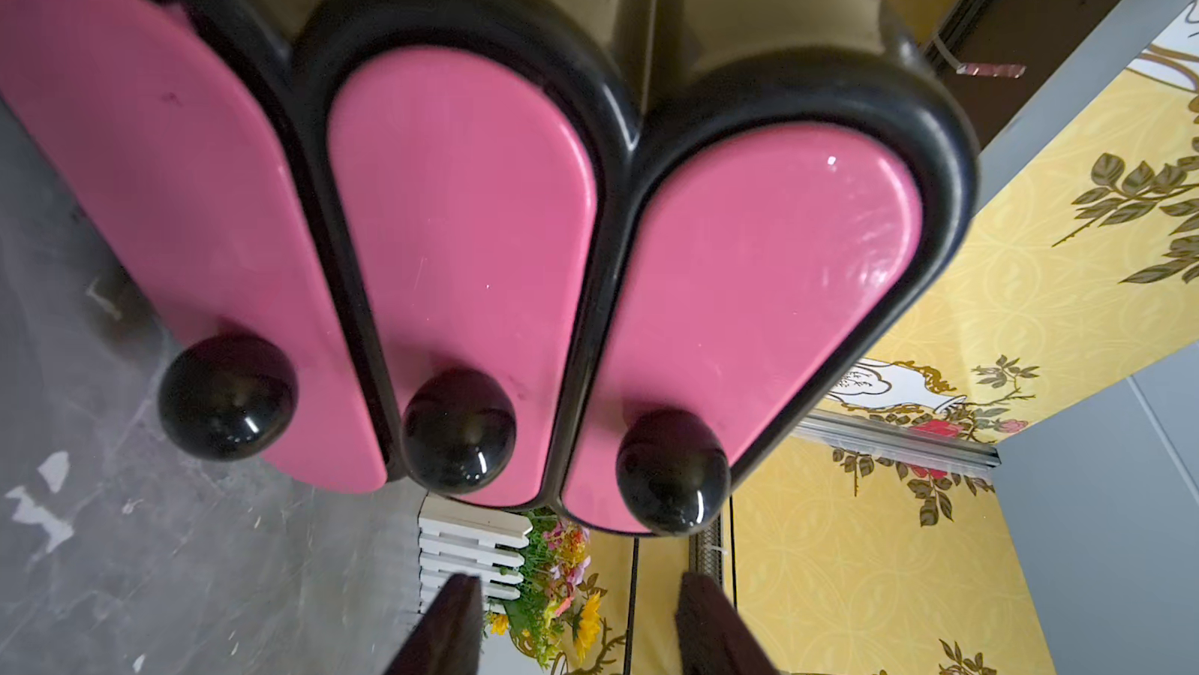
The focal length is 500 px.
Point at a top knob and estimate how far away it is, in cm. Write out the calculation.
Position in the image: (671, 471)
Edge pixels: (620, 491), (724, 452)
Apparent size = √((724 − 620)² + (491 − 452)²) = 111 px
Real size ≈ 2.9 cm
Depth = focal length × real size / apparent size = 500 × 2.9 / 111 = 13.1 cm
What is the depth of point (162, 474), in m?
0.158
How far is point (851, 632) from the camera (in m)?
0.754
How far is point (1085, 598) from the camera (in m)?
0.771
